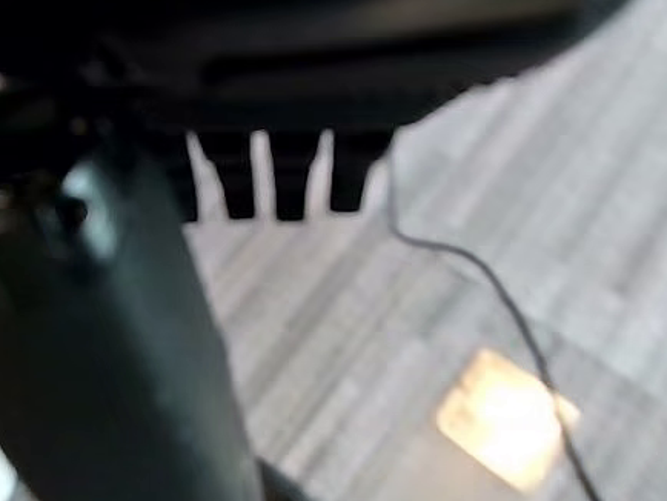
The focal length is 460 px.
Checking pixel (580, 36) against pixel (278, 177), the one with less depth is pixel (580, 36).
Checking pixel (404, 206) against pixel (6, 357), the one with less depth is pixel (6, 357).
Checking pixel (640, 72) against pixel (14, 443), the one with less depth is pixel (14, 443).
